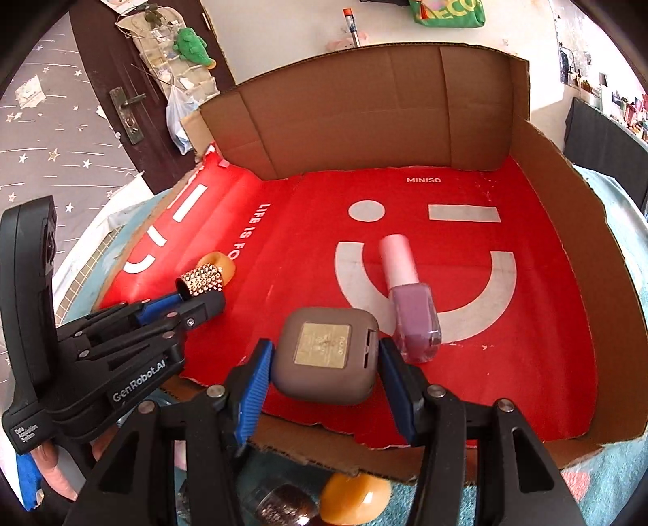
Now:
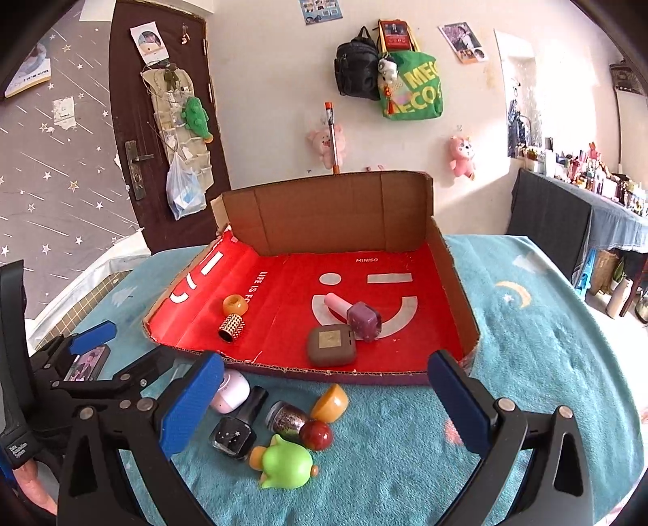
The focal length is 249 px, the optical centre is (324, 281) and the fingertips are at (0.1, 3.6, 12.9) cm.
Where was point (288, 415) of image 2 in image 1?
[279, 511]
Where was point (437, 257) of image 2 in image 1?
[547, 188]
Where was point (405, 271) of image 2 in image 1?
[486, 203]
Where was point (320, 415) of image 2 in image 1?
[334, 518]
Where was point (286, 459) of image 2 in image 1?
out of view
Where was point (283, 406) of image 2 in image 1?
[274, 488]
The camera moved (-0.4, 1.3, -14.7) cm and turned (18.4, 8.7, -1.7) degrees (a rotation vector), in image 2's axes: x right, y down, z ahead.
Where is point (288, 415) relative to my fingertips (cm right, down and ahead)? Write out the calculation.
Match in image 1: (279, 511)
Lens distortion: too large to triangulate
Depth by eye: about 18.1 cm
Right of the camera: about -3.0 cm
Down from the camera: about 11.0 cm
Offset = (right, down, depth) - fingertips = (-3.0, 11.0, 18.1) - (0.1, 3.6, 12.9) = (-3.1, 7.4, 5.2) cm
If I closed now, would that point be between the fingertips? no
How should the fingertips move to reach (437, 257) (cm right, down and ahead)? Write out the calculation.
Match in image 1: (547, 188)
Lens distortion: too large to triangulate
Depth by eye: about 30.4 cm
Right of the camera: about 14.9 cm
Down from the camera: about -3.1 cm
Offset = (right, down, depth) - fingertips = (14.9, -3.1, 30.4) - (0.1, 3.6, 12.9) = (14.8, -6.7, 17.5) cm
If I closed now, would that point be between the fingertips? no
